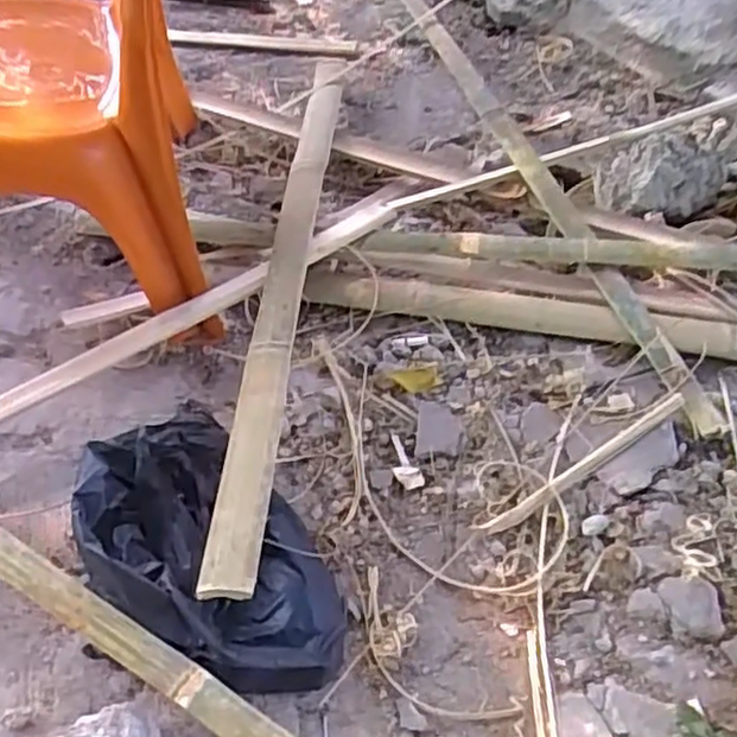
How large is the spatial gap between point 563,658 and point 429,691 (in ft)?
0.331

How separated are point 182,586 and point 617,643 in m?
0.316

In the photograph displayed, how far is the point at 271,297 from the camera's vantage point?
2.310ft

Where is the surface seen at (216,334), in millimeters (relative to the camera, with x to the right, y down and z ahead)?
(-152, -34, 778)

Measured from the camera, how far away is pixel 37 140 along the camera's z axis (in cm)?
64.1

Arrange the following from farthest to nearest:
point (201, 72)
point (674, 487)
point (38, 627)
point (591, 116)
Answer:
point (201, 72) > point (591, 116) > point (674, 487) > point (38, 627)

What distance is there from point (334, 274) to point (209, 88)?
1.457 feet

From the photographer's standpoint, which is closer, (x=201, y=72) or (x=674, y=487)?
(x=674, y=487)

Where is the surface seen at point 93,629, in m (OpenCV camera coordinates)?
(-0.184, 0.174, 0.509)

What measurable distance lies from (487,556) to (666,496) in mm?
150

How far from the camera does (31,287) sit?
0.825 meters

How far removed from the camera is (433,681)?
1.818 ft

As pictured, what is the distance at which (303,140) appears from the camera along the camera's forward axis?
926mm

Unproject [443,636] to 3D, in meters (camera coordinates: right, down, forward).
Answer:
(0.055, 0.199, 0.577)

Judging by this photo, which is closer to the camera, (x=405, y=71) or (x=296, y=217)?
(x=296, y=217)

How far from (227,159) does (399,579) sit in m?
0.584

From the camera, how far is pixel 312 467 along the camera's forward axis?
2.196 ft

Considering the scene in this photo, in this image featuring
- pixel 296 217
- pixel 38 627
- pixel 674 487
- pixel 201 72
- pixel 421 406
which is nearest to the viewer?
pixel 38 627

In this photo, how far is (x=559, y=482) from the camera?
0.639 m

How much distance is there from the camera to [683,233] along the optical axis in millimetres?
810

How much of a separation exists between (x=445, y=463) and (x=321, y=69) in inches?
25.54

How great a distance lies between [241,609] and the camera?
1.848 ft

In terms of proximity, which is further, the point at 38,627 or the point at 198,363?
the point at 198,363
